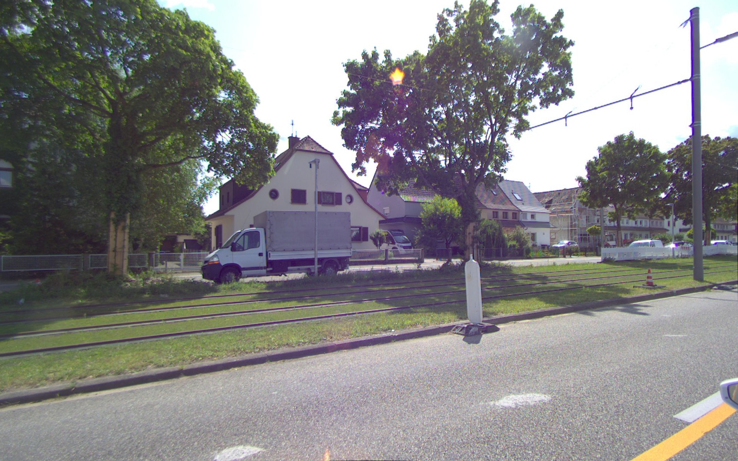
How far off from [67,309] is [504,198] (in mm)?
50301

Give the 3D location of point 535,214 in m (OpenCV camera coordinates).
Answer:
(22.99, -2.51, 53.08)

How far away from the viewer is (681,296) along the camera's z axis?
34.1 feet

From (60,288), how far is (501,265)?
18.1 m

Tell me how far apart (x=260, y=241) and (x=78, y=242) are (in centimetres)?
1268

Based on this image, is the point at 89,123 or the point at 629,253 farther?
the point at 629,253

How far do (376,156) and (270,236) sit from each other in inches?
358

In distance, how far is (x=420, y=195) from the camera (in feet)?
140

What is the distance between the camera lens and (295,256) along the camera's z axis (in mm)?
15402

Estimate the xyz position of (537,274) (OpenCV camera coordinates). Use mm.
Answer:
(7157, 1730, 16389)

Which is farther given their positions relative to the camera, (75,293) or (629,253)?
(629,253)

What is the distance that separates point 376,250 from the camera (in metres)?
32.3

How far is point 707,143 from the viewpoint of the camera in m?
37.7

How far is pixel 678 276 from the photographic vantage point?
15.3m

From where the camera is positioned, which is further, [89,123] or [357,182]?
[357,182]

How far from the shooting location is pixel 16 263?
17121 mm

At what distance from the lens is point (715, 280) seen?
543 inches

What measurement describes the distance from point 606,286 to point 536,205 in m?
45.8

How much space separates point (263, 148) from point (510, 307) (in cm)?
1096

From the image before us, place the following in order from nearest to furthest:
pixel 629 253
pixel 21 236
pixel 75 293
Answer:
pixel 75 293 < pixel 21 236 < pixel 629 253

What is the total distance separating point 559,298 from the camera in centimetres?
915

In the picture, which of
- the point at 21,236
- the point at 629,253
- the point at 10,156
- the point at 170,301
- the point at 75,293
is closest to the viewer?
the point at 170,301

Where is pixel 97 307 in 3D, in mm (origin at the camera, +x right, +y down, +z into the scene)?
(-6488, 1684, 8961)
